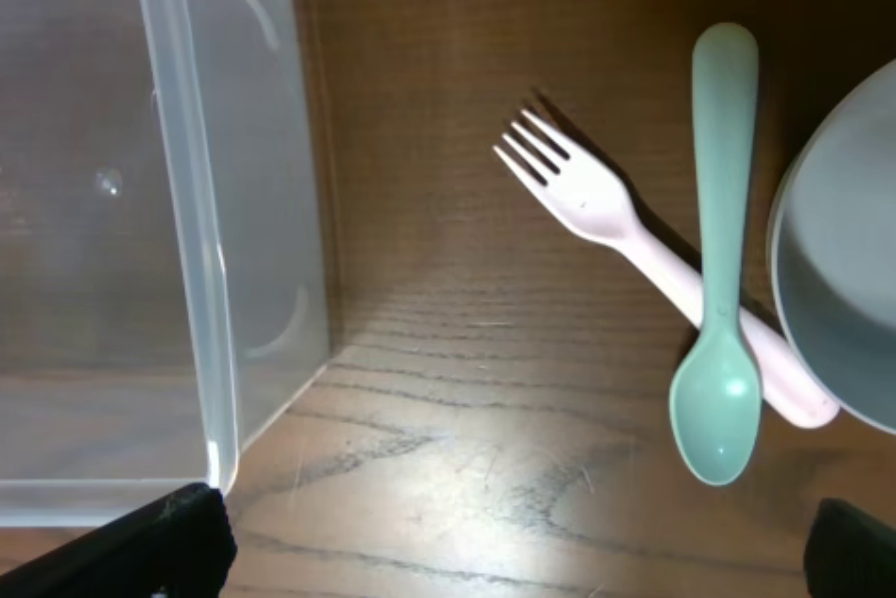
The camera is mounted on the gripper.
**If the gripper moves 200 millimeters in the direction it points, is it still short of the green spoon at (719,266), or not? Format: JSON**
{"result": false}

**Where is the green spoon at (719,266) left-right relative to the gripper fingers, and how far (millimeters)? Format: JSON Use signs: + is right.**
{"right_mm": 75}

